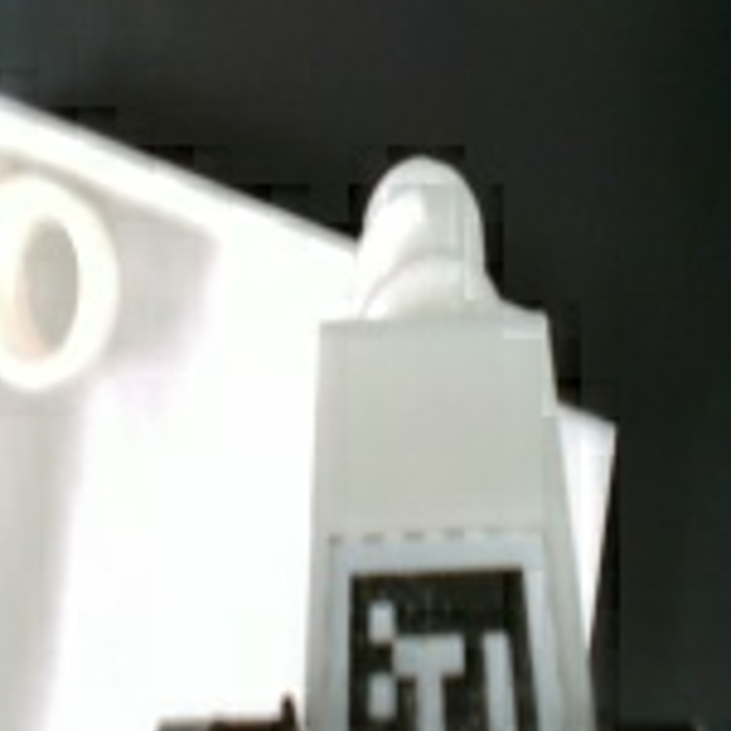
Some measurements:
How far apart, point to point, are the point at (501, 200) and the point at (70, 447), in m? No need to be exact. 0.14 m
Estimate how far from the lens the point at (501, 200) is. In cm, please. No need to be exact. 24 cm
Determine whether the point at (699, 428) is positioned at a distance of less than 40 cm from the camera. Yes
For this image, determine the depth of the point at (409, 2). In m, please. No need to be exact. 0.23 m
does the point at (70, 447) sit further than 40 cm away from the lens No
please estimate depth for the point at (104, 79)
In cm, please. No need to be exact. 23 cm
